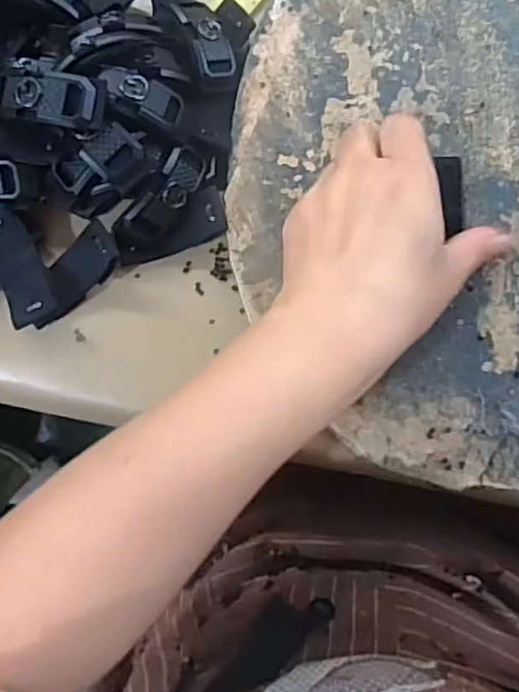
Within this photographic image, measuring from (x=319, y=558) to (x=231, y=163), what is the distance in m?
0.234

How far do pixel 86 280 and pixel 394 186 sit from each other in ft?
0.575

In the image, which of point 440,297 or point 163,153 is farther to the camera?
point 163,153

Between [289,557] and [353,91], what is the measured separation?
279mm

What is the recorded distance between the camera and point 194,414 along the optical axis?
0.267 metres

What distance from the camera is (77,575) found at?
267 millimetres

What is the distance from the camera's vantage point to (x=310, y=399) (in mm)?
257

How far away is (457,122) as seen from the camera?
0.336 meters

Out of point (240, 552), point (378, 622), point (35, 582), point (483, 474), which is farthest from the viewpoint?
point (240, 552)

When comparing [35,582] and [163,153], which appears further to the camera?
[163,153]

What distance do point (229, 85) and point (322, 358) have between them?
0.611 feet

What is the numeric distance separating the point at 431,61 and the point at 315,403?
0.216 meters

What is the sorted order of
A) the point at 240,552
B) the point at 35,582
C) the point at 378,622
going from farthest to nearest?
the point at 240,552, the point at 378,622, the point at 35,582

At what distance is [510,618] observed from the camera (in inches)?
14.69

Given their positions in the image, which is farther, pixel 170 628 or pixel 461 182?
pixel 170 628

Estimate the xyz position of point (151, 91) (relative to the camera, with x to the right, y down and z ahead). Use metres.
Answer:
(-0.056, -0.131, 0.318)

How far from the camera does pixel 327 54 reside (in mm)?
346

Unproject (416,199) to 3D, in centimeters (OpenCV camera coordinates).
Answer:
(6.9, -6.4, 26.8)

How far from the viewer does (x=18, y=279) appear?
14.11 inches

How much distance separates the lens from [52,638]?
26.9 centimetres

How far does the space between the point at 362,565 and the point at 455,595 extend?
0.054 m

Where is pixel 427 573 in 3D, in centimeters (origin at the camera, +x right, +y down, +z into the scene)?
(9.5, 12.4, 37.9)

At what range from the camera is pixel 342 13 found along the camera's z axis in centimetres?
34.7
